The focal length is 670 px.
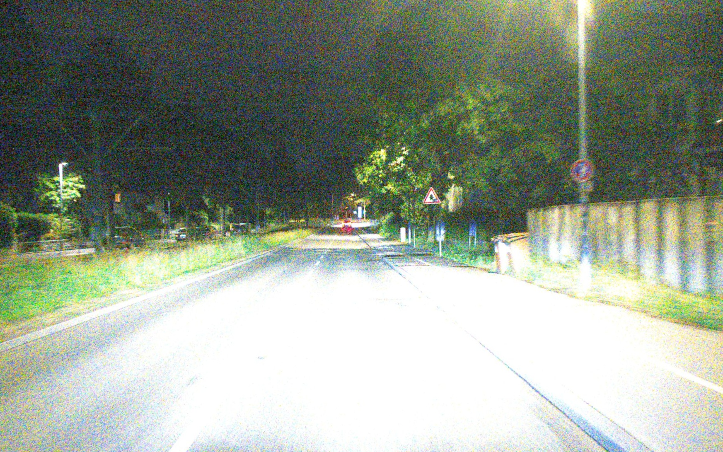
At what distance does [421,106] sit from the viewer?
2972 cm

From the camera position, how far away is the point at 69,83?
40828mm

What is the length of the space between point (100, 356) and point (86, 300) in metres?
4.83

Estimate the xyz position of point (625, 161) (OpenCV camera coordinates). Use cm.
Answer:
(901, -211, 2295)

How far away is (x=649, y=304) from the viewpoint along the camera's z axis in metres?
10.6

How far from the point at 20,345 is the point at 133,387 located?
2985 millimetres

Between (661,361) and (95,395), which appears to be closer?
(95,395)

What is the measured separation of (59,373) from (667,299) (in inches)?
337

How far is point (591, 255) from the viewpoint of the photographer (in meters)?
15.7

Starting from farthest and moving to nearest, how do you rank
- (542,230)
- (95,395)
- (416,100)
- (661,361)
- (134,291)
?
1. (416,100)
2. (542,230)
3. (134,291)
4. (661,361)
5. (95,395)

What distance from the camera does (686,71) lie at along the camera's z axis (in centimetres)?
2607

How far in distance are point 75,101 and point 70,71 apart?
171 centimetres

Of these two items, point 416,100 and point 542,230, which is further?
point 416,100

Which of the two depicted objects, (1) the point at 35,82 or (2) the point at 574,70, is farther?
(1) the point at 35,82

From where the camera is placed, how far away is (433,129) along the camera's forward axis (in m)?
24.8

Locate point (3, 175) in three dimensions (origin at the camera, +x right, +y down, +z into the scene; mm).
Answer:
(-27801, -3752, 51806)

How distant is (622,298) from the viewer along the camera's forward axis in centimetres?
1174

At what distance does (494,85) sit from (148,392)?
60.3ft

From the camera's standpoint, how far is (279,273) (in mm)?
22713

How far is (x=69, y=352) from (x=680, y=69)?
81.9 feet

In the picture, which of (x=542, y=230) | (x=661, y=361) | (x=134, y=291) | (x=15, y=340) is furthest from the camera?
(x=542, y=230)

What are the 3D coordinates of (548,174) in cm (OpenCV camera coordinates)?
(677, -177, 2428)

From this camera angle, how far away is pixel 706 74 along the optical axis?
2623 cm
